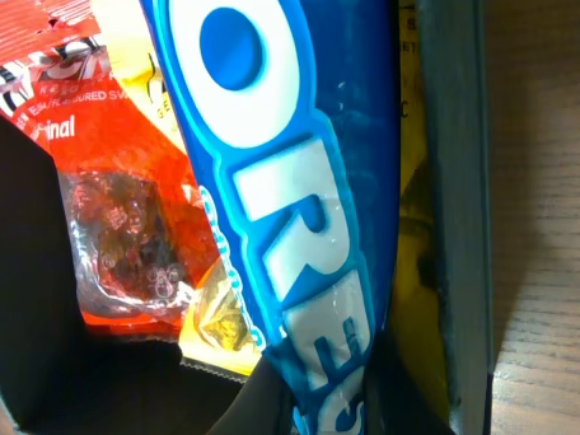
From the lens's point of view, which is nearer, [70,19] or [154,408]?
[70,19]

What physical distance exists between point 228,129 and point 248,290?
0.086 ft

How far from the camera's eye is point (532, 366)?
156mm

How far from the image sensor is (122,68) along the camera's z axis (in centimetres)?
13.0

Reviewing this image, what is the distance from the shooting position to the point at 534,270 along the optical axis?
141 mm

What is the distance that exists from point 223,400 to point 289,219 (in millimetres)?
145

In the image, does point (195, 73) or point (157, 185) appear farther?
point (157, 185)

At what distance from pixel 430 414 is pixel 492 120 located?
0.338 ft

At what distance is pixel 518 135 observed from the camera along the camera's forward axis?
0.128 metres

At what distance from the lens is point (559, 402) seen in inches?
6.16

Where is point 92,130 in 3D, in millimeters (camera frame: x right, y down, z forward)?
(-71, -32, 156)

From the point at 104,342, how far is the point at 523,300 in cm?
18.7

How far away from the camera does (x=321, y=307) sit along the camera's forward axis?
0.224 ft

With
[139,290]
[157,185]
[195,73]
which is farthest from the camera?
[139,290]

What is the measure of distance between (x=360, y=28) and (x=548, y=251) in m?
0.118

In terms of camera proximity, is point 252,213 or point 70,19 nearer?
point 252,213

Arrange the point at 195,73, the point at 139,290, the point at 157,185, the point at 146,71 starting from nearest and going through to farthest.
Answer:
the point at 195,73 → the point at 146,71 → the point at 157,185 → the point at 139,290

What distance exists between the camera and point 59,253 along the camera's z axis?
190 millimetres

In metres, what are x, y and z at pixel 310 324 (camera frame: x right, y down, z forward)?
(0.004, 0.018, 0.069)

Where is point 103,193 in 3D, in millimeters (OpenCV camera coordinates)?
(-72, -9, 168)

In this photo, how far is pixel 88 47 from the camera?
0.475 feet

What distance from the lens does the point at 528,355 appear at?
0.155 meters

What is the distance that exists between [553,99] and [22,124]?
192 mm
